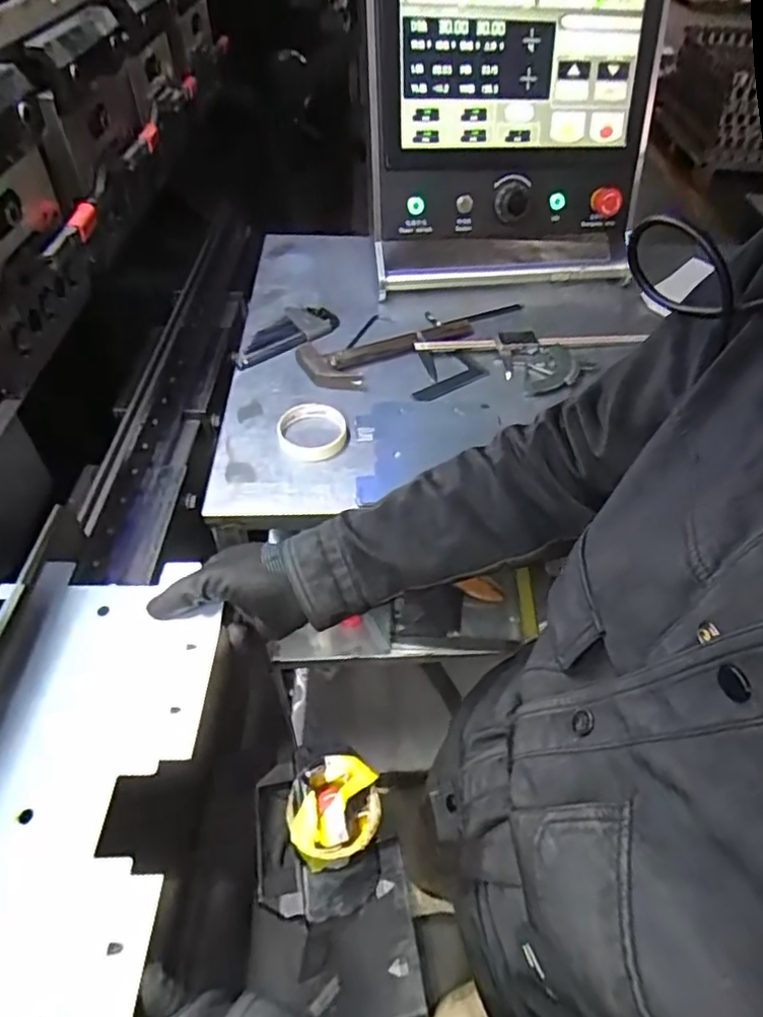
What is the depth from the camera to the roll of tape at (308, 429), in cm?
76.6
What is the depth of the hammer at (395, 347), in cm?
88.3
